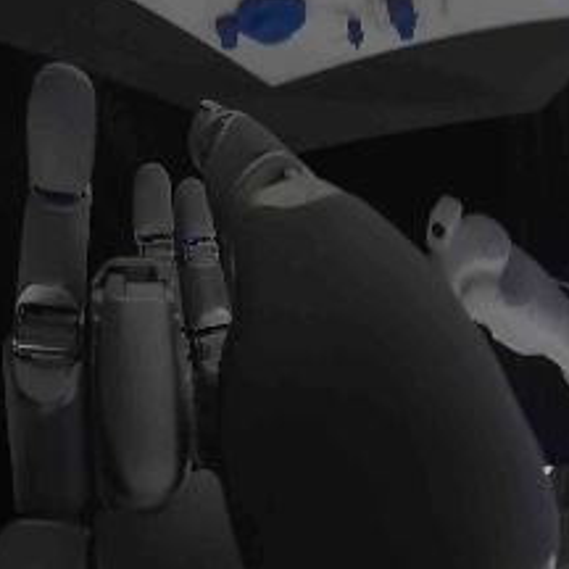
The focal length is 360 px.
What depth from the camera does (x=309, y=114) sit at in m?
0.560

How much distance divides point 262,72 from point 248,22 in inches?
4.76

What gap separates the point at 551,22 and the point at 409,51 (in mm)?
172

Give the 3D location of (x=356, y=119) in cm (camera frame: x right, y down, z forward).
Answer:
(13.1, -23.5, 60.4)

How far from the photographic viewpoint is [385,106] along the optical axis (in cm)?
55.0

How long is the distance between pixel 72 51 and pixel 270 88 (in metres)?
0.253

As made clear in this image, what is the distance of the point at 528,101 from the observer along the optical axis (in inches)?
21.39

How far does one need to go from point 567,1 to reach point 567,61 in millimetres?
185

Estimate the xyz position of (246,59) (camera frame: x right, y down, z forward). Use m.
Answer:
(-0.041, -0.196, 0.356)

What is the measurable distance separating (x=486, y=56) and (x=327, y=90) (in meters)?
0.220

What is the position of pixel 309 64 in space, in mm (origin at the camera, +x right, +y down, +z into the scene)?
(30, -205, 384)

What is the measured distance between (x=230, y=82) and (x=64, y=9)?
9.02 inches

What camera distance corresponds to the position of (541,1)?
24.7 cm

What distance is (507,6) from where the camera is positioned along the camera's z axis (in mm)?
262

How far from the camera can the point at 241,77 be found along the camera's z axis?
408mm

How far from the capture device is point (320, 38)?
330 millimetres

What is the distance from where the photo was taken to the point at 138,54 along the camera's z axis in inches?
12.54

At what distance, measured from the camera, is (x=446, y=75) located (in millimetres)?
438
